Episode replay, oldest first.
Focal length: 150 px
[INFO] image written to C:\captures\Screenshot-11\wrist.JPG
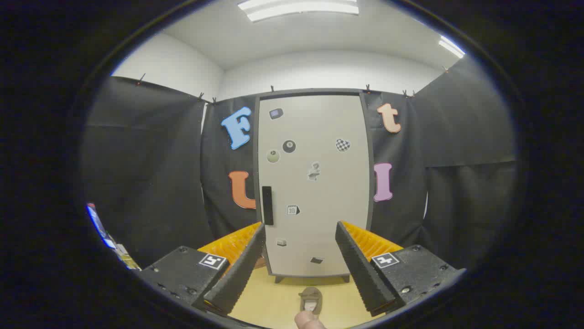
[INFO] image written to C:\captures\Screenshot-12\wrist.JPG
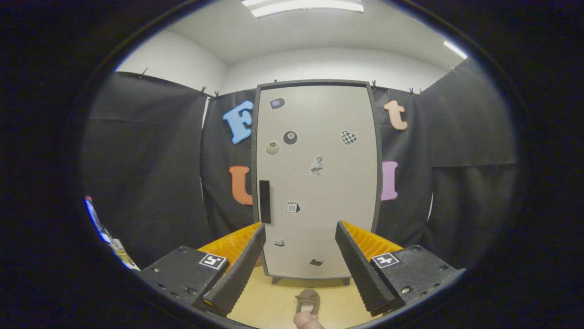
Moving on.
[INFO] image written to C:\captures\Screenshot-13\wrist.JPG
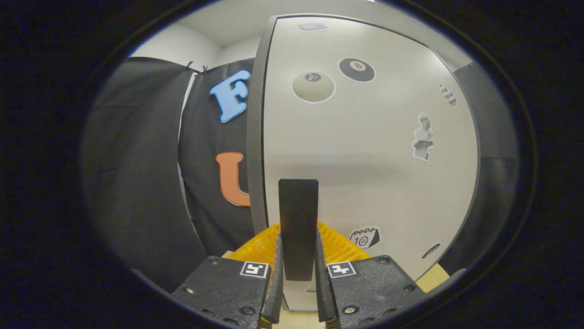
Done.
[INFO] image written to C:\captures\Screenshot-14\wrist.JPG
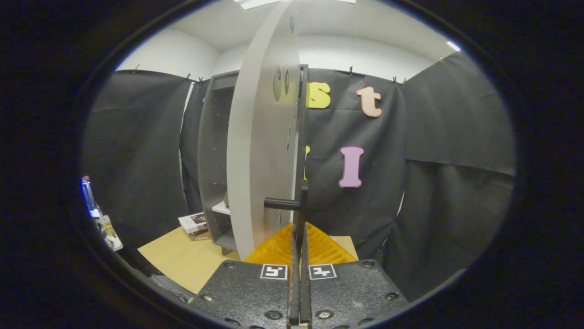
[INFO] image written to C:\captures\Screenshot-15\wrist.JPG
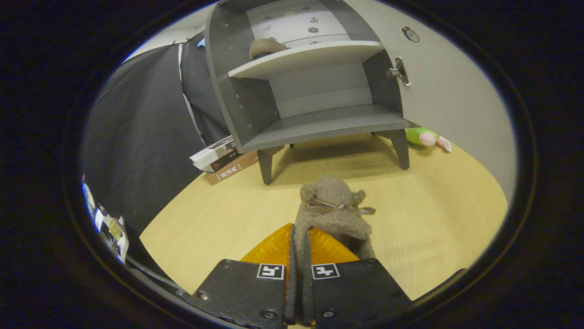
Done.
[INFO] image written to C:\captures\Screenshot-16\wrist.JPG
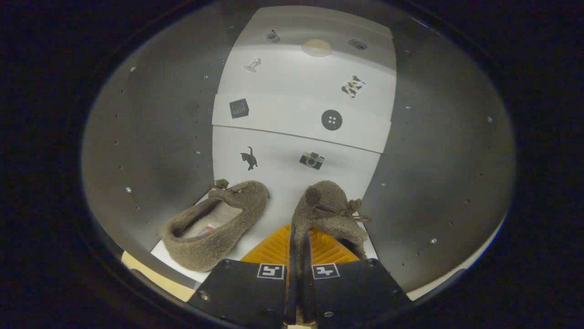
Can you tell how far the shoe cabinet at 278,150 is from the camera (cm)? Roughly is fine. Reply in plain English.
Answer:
Roughly 27 centimetres from the viewpoint.
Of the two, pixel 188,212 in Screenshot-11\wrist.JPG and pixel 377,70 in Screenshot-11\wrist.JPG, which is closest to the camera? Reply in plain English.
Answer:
Pixel 188,212 in Screenshot-11\wrist.JPG, I think.
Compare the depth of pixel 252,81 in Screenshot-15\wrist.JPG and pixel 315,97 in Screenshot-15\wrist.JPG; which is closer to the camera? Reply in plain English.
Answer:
That would be pixel 252,81 in Screenshot-15\wrist.JPG.
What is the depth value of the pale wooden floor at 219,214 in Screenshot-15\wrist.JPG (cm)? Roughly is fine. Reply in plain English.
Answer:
Roughly 29 centimetres.
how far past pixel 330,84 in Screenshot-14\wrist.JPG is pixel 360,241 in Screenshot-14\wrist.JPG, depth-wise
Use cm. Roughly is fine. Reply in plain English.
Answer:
Estimated 13 centimetres.
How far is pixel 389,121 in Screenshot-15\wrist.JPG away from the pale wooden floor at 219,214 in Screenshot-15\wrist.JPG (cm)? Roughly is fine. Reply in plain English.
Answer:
Roughly 40 centimetres in a straight line.
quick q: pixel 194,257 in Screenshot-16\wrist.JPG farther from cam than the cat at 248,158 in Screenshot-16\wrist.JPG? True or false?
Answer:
false
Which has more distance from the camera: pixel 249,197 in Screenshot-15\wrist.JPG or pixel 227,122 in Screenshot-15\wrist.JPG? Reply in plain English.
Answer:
Pixel 249,197 in Screenshot-15\wrist.JPG, by depth.
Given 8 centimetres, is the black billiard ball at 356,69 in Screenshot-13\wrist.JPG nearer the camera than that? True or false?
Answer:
false
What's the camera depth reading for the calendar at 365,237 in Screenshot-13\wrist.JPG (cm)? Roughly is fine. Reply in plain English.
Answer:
Maybe 14 centimetres.
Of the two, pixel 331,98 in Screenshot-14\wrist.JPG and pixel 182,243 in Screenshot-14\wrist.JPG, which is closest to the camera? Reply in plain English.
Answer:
Looks like pixel 182,243 in Screenshot-14\wrist.JPG.
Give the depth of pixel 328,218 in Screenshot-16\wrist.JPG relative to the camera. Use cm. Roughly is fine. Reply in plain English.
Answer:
Depth: 13 centimetres.
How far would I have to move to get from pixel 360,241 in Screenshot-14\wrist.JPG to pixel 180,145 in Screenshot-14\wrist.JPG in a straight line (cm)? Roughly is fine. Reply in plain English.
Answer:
roughly 145 centimetres
